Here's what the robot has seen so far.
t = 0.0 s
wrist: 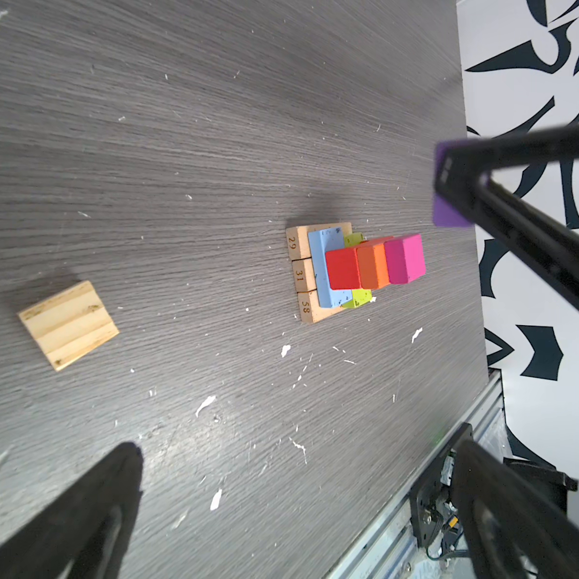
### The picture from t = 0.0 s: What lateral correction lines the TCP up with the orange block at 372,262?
2.3 in to the right.

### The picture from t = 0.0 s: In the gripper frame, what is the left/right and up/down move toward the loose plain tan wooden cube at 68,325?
4.1 in to the left; 0.0 in up.

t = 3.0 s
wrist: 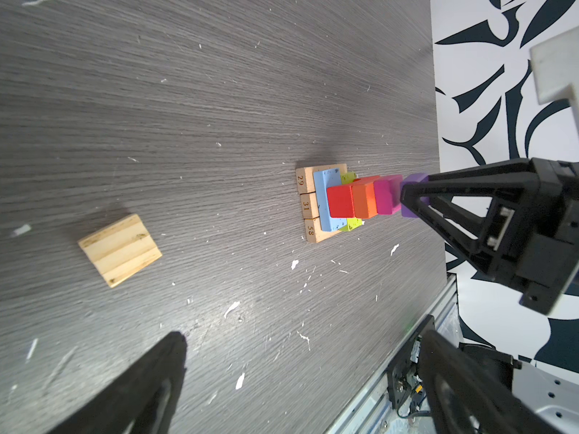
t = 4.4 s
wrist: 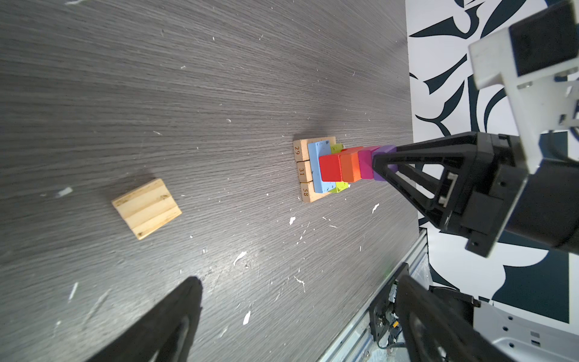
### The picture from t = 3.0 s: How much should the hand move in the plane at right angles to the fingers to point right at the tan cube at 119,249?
4.1 in to the left; 0.2 in up.

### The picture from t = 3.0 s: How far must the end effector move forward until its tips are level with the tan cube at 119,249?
2.2 in.

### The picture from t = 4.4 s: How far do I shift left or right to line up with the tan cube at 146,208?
4.0 in to the left.

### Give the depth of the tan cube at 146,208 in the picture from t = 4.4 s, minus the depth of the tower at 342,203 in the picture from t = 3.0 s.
-3.8 in.

